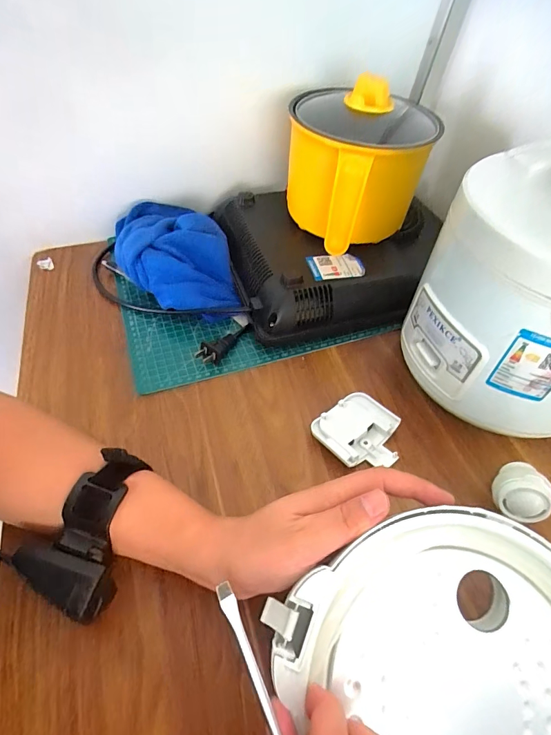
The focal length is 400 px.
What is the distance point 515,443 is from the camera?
39.5cm

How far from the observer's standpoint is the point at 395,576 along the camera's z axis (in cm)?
24.8

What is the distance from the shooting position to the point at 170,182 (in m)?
0.634

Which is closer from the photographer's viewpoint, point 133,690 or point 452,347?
point 133,690

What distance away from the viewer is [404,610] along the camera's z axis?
0.244 metres

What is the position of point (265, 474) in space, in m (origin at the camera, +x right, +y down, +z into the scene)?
(-0.009, 0.099, 0.370)

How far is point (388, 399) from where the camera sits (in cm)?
42.1

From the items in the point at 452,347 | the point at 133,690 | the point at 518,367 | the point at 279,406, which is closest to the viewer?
the point at 133,690

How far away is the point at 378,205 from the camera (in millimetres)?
460

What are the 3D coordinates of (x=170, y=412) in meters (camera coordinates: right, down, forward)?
(-0.108, 0.047, 0.412)

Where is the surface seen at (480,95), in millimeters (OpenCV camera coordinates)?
(268, -356, 524)

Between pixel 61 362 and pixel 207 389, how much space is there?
0.174 meters

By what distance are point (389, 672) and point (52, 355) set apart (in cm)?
44.0

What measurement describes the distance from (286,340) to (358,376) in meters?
0.090

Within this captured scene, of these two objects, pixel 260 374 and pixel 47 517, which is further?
pixel 260 374

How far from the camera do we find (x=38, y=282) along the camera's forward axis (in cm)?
53.5

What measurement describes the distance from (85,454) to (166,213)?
0.359 m

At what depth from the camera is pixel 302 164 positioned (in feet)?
1.463

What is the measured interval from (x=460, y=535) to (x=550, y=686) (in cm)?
9.5

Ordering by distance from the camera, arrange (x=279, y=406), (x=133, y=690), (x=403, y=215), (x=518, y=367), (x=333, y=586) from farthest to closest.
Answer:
(x=403, y=215) → (x=279, y=406) → (x=518, y=367) → (x=133, y=690) → (x=333, y=586)

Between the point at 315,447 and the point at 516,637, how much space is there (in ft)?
0.649

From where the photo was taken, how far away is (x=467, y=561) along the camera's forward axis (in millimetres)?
258

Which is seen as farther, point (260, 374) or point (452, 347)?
point (260, 374)
